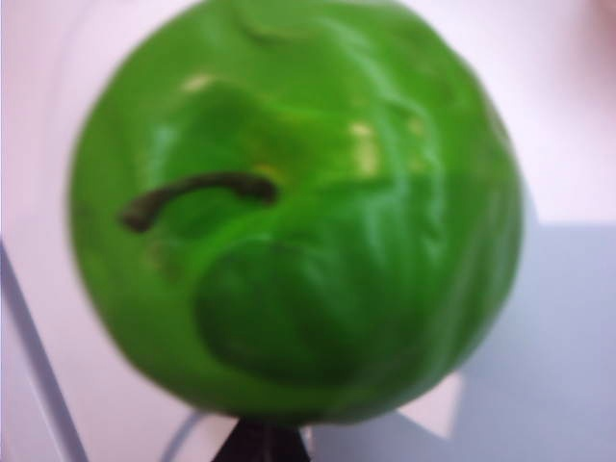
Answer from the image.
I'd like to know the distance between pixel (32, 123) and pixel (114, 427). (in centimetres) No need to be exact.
12
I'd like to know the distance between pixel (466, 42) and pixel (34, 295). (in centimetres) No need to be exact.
17
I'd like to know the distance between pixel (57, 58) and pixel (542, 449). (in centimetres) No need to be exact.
21
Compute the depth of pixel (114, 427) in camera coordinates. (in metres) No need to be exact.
0.15
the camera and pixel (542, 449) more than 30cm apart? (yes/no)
no
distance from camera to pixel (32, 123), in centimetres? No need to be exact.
17
